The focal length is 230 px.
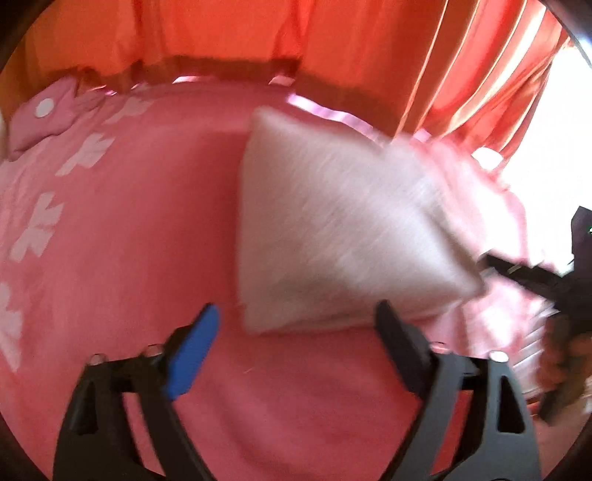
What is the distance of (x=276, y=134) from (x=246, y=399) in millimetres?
236

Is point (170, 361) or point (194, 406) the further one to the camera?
point (194, 406)

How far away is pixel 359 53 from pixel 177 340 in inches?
19.17

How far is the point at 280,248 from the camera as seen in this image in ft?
0.51

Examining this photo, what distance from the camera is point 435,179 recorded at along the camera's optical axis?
0.40 m

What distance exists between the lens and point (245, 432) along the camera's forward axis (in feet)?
0.43

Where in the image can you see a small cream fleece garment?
[343,229]

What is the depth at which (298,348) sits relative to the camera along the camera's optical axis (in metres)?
0.18

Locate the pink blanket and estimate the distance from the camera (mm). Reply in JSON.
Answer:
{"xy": [129, 241], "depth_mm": 191}

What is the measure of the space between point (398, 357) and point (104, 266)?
0.25 meters

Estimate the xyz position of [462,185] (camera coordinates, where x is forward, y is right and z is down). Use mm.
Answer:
(441, 419, -143)

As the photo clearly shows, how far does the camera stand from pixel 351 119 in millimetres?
419

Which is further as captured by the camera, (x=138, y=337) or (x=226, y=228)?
(x=226, y=228)

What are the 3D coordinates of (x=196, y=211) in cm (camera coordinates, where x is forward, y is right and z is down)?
(22.5, -10.3, -3.4)

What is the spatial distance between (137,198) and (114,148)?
138 millimetres

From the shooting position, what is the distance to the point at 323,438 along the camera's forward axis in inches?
5.43

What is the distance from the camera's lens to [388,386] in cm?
17.3

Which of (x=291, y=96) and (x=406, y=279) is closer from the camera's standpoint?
(x=406, y=279)

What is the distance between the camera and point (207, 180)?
25.0cm
